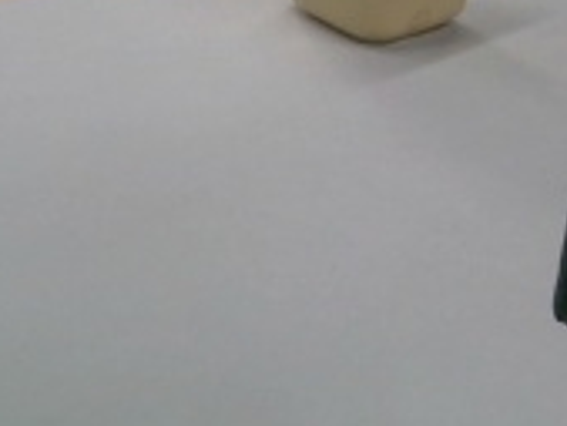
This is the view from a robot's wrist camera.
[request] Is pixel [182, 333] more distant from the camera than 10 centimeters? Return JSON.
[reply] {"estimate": true}
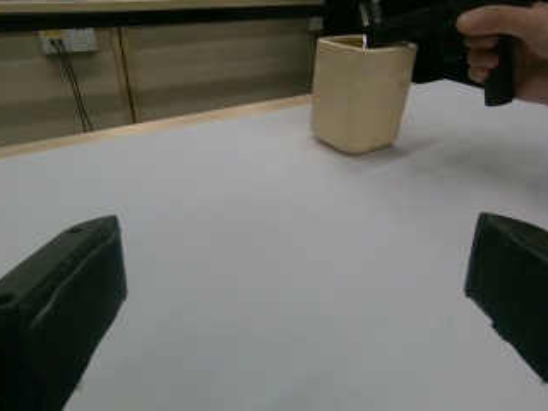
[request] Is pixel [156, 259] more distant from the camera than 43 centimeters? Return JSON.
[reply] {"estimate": false}
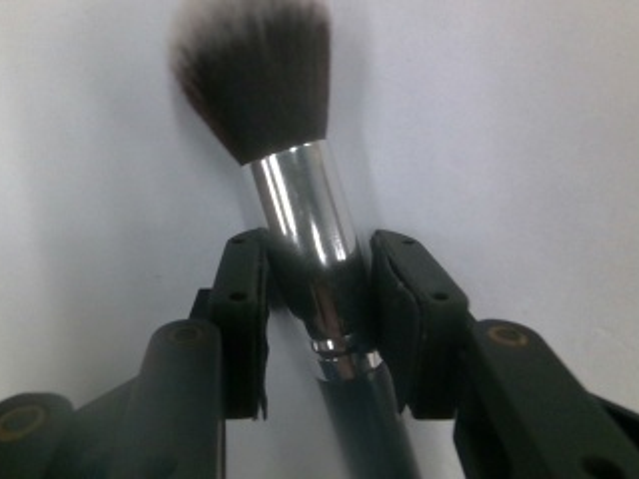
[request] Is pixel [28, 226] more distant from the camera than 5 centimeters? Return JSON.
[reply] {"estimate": true}
